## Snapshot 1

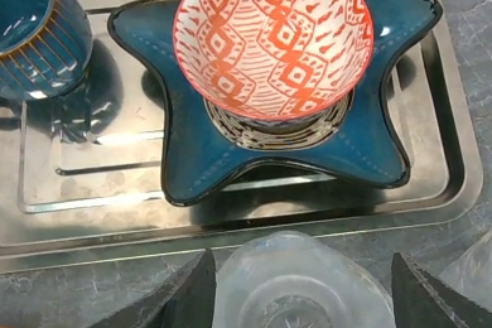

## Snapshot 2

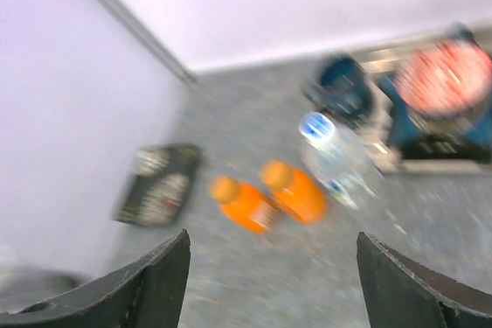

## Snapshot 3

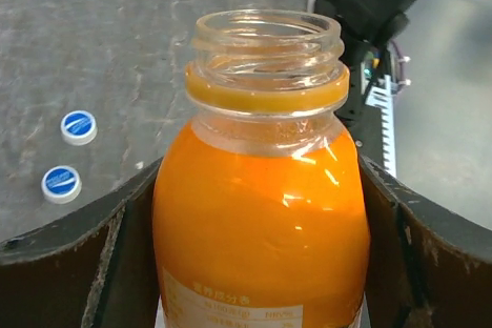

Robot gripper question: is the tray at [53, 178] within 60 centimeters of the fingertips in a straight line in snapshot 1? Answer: Yep.
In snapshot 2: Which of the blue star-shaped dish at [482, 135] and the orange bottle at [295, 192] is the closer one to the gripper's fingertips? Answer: The orange bottle.
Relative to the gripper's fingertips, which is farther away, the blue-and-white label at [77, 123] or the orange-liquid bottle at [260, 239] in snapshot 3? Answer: The blue-and-white label.
